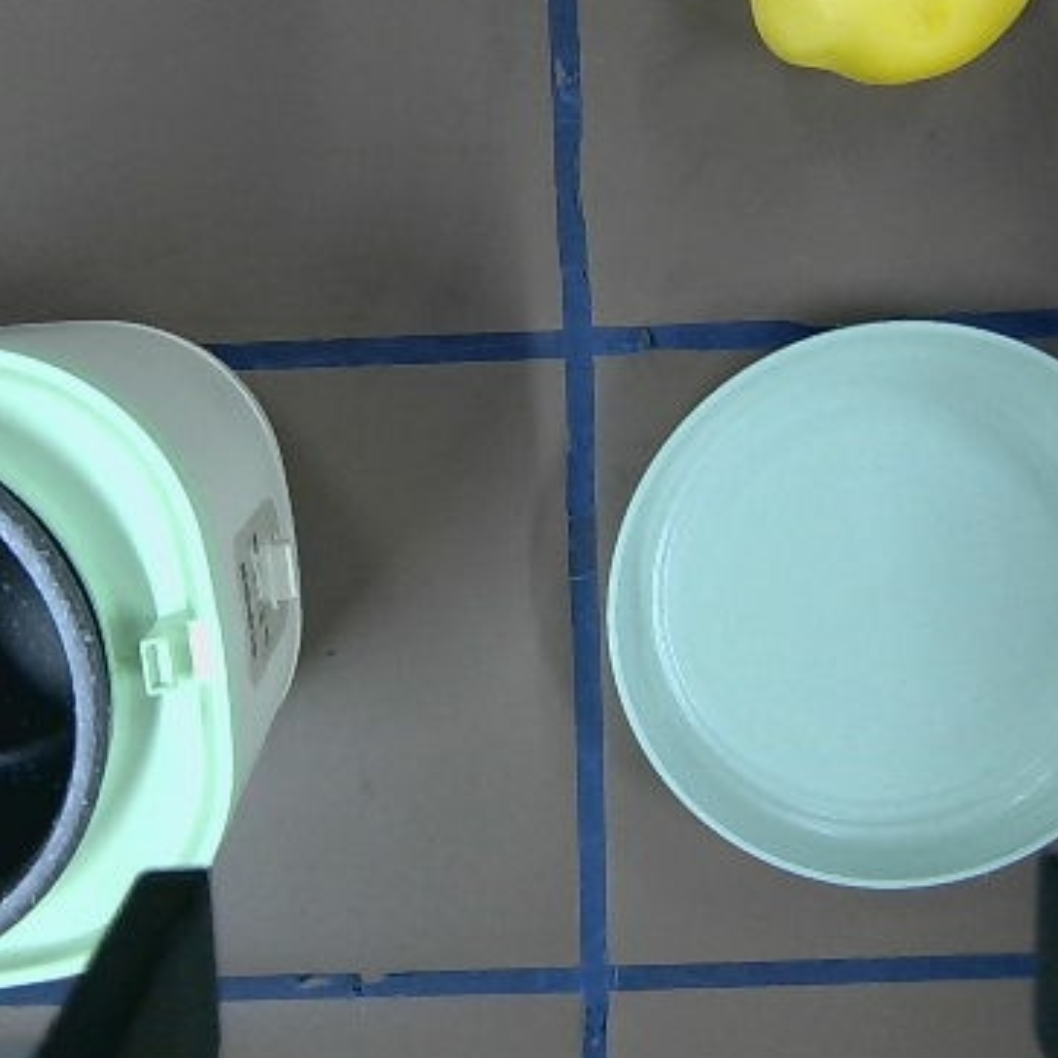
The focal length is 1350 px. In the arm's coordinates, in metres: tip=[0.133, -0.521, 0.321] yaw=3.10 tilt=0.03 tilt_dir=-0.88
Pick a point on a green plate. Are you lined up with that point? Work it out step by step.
Green plate: pixel (902, 587)
Spot straight below the gripper: (574, 498)
Gap right in the picture ≈ 0.116 m
Gap up in the picture ≈ -0.033 m
Picture right, in the arm's axes = (cos(yaw), sin(yaw)) = (cos(3.10), sin(3.10)) = (-0.999, 0.042)
Picture up, in the arm's axes = (-sin(yaw), cos(yaw)) = (-0.042, -0.999)
Move = gap right · picture right + gap up · picture up = 0.116 · (-0.999, 0.042) + (-0.033) · (-0.042, -0.999) = (-0.114, 0.038) m
Target = tip + move = (0.133, -0.521) + (-0.114, 0.038) = (0.019, -0.483) m
Distance to move = √((-0.114)² + 0.038²) = 0.120 m
Lined up (within 0.02 m)? 0.120 ≥ 0.02, so no
